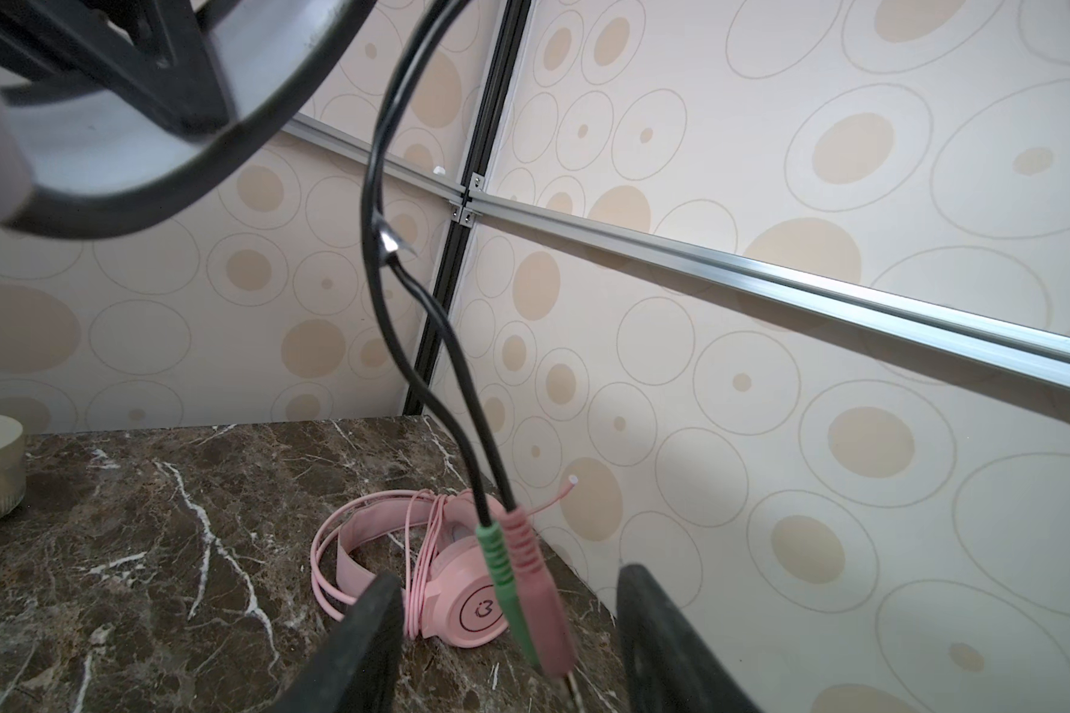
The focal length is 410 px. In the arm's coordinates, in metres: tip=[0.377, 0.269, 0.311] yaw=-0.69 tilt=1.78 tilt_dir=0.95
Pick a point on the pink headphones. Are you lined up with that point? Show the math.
Pink headphones: pixel (471, 606)
Where the gripper would land if lowered straight down: (506, 587)
Error right in the image ≈ 0.051 m, after correcting for the viewing angle (in raw pixels, the point is left of the landing spot)
Error up in the image ≈ 0.242 m, after correcting for the viewing angle (in raw pixels, the point is below the landing spot)
Image right, in the arm's axes = (cos(yaw), sin(yaw)) = (cos(-0.69), sin(-0.69)) = (0.771, -0.637)
Image up, in the arm's axes = (-sin(yaw), cos(yaw)) = (0.637, 0.771)
Move = error right × image right + error up × image up = 0.051 × (0.771, -0.637) + 0.242 × (0.637, 0.771) = (0.193, 0.154) m
Target = tip + move = (0.377, 0.269) + (0.193, 0.154) = (0.570, 0.423) m
Distance to move = √(0.193² + 0.154²) = 0.247 m
Lined up (within 0.02 m)? 0.247 ≥ 0.02, so no
